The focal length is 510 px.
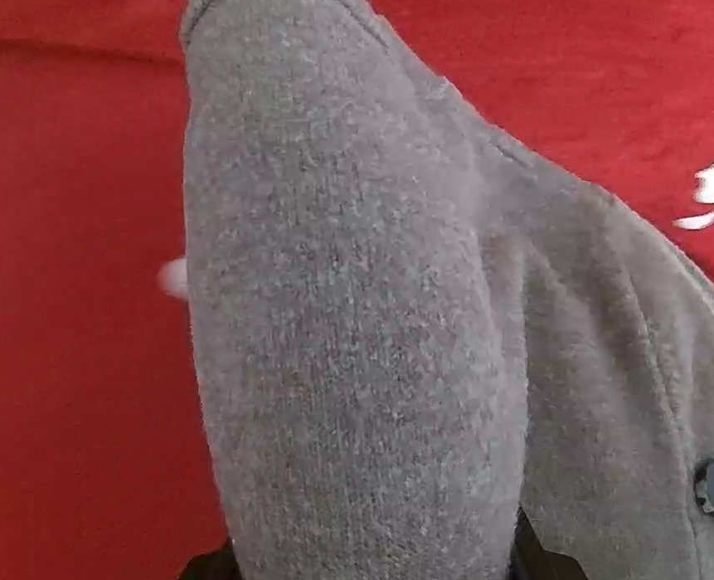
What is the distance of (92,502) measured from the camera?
0.175 meters

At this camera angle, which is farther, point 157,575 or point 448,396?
point 157,575

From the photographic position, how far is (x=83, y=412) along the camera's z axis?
18.5 centimetres

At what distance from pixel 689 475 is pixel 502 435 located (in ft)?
0.268

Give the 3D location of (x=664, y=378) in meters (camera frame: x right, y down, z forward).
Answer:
(0.088, 0.023, 0.127)

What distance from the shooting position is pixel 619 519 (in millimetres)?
109

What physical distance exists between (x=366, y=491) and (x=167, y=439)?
14.9 centimetres

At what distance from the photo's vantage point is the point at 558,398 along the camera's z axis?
4.76 inches

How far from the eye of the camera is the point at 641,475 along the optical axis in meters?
0.115

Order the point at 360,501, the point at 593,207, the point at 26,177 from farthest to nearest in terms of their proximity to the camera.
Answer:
the point at 26,177
the point at 593,207
the point at 360,501

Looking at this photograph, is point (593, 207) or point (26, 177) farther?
point (26, 177)

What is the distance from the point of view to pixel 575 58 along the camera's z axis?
23.5cm

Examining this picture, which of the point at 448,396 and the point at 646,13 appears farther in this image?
the point at 646,13

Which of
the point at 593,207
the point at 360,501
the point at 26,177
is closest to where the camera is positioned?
the point at 360,501

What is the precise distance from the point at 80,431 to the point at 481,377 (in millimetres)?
172

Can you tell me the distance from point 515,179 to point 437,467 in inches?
4.15

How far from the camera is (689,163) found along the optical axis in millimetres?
303

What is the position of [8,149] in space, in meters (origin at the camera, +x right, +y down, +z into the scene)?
(-0.174, -0.078, 0.208)

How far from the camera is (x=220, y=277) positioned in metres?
0.085

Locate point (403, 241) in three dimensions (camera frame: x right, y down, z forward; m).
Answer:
(0.008, -0.008, 0.084)

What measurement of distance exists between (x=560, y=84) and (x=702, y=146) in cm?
12.9

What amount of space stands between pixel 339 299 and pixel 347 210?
1.5 cm

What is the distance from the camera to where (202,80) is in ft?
0.308
